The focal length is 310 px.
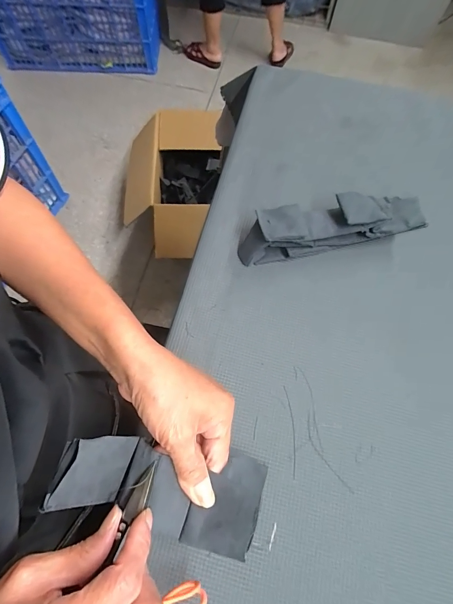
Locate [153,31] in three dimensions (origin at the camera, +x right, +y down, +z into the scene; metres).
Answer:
(-0.471, -1.760, 1.996)

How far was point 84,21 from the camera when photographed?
6.037ft

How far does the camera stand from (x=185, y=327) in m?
0.333

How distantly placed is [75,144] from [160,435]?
1938 mm

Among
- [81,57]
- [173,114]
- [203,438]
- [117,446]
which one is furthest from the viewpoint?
[81,57]

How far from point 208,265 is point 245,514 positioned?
0.244 metres

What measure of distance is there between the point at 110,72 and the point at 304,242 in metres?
2.351

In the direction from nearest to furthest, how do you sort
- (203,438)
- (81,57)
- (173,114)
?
(203,438), (173,114), (81,57)

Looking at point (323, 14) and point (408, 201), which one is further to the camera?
point (323, 14)

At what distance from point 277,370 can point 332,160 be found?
0.308m

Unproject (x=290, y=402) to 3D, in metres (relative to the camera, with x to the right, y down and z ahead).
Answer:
(0.064, 0.101, 0.307)

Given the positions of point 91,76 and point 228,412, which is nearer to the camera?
point 228,412

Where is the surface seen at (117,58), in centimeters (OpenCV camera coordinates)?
(-69.9, -156.6, 197.8)

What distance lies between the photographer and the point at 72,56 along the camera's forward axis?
1.994 m

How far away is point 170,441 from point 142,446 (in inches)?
1.25

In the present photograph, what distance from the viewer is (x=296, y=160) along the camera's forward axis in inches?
16.89

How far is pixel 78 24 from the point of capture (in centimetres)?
186.0

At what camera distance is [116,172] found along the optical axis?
1.526m

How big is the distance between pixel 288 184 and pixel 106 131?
1.644 metres

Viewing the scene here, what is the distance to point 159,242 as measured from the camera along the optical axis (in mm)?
1024

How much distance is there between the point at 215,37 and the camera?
187.9 cm

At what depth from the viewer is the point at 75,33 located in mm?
1902
